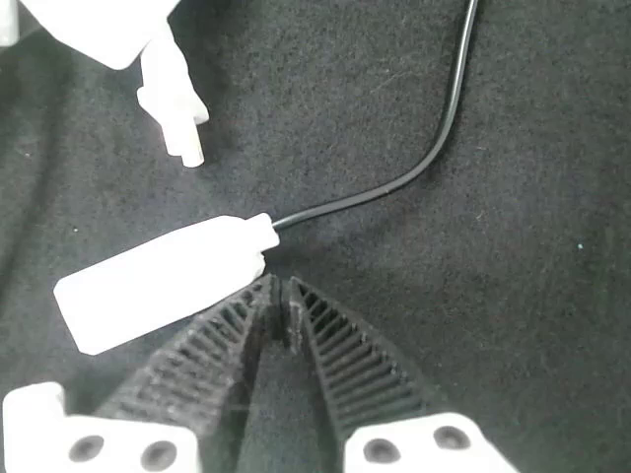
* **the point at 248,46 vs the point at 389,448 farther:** The point at 248,46
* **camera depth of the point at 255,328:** 4.3 inches
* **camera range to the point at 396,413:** 3.3 inches
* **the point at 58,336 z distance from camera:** 5.5 inches
